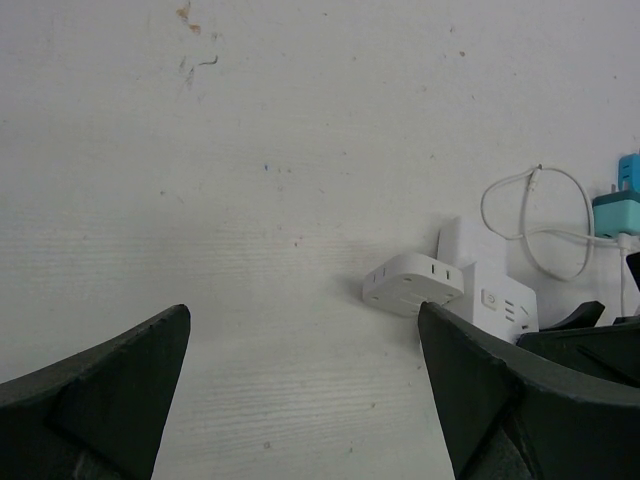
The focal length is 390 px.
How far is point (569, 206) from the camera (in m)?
0.421
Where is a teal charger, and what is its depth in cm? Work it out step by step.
Position in the image: (616, 210)
Opposite edges: (615, 192), (619, 233)
Apparent size = sqrt((619 - 615)**2 + (233 - 192)**2) = 41 px
Real size ~ 4.5 cm
Depth = focal length * real size / apparent size = 390 * 4.5 / 41 = 42.8 cm
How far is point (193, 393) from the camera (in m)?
0.257
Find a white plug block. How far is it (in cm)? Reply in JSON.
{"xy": [412, 279], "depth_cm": 25.9}
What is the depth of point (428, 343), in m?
0.134
